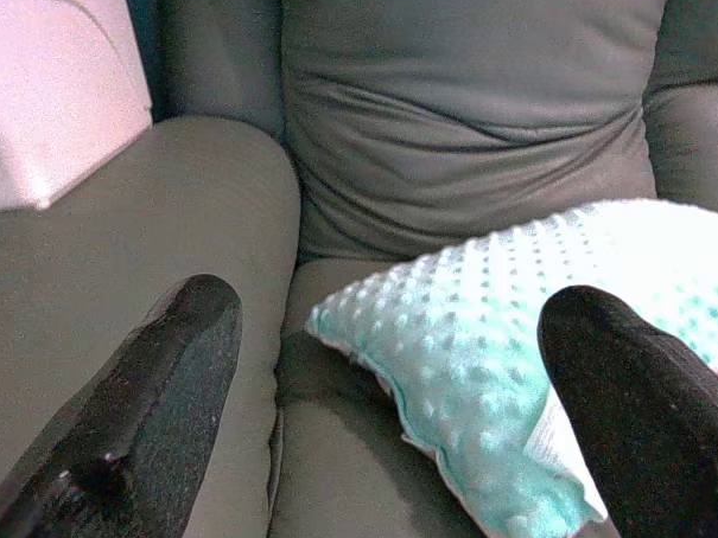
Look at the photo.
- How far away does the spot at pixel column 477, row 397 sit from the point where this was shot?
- about 27.4 centimeters
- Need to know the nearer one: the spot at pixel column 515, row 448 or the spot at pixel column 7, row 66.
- the spot at pixel column 515, row 448
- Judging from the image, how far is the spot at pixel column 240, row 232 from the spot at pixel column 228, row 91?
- about 31.3 centimeters
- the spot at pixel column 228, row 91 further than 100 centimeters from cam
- no
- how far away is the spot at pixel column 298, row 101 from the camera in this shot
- about 62.2 centimeters
